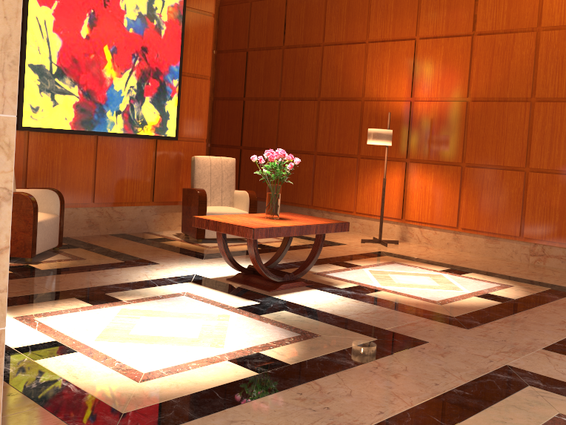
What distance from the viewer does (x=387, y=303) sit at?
5.11 metres

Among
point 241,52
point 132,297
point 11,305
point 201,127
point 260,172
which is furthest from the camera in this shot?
point 241,52

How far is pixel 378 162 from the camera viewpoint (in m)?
8.92

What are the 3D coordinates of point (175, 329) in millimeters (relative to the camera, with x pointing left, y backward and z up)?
(650, -4039, -709)

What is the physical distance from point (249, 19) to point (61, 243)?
5.69 meters

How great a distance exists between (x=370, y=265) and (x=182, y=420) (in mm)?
4152

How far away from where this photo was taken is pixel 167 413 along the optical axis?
2830mm

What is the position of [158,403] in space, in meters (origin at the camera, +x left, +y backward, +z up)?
(0.54, -2.94, -0.83)

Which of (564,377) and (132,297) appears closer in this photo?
(564,377)

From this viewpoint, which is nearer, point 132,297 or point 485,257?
point 132,297

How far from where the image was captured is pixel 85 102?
23.1 feet

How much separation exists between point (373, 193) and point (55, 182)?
4.19 meters

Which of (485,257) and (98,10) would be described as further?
(485,257)

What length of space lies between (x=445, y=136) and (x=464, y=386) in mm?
5266

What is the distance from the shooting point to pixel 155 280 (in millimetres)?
5343

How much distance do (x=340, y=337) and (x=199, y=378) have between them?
1158 millimetres

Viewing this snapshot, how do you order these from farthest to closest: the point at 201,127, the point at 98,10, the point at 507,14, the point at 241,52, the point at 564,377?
1. the point at 241,52
2. the point at 201,127
3. the point at 507,14
4. the point at 98,10
5. the point at 564,377

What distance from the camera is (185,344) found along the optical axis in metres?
3.77

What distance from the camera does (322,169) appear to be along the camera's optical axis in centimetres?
960

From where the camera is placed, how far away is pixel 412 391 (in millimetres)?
3279

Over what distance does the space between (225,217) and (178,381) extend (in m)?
2.34

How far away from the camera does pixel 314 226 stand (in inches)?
211

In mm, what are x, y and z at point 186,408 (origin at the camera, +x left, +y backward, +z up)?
(418, -2898, -844)
